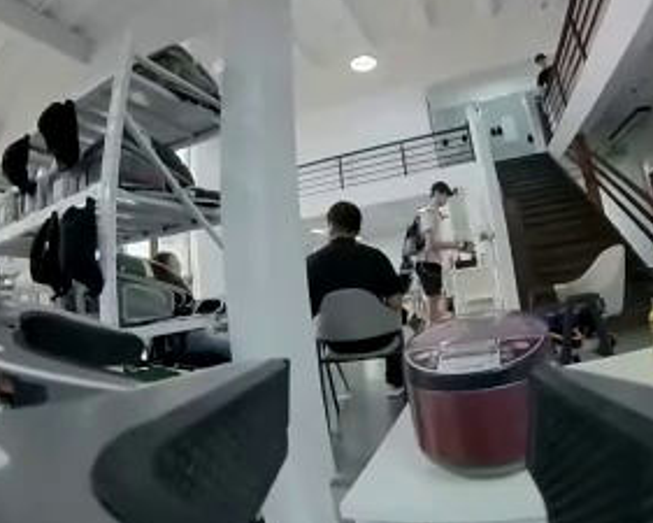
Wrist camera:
**Question:** Distance from the surface at (619,73) to the surface at (393,389), in m? No need to be exact.
**Answer:** 3.4

**Question:** nearer the camera? the surface at (393,389) or the surface at (417,493)
**Answer:** surface at (417,493)

**Question:** The surface at (512,291) — depth, in m? No need to be exact.
**Answer:** 2.6

**Question:** Let me know whether the surface at (500,489) is farther from the camera than 0.33 metres.
**Answer:** yes

**Question:** Where along the depth axis is the surface at (614,1), counting from the camera, in m? No need to be exact.
**Answer:** 1.7

**Question:** Can you measure the surface at (154,54) to the surface at (614,1), in m? No need to be exact.
**Answer:** 3.3

